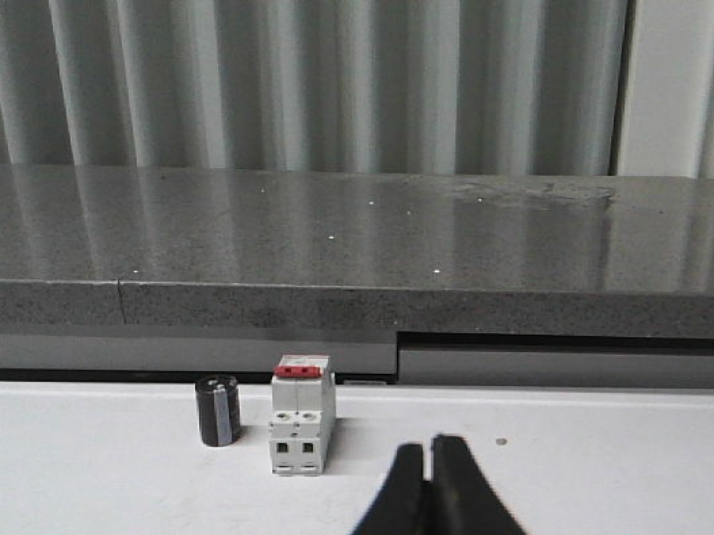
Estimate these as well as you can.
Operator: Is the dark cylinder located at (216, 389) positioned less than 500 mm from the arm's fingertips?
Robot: yes
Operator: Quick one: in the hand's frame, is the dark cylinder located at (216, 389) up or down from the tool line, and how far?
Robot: 150 mm down
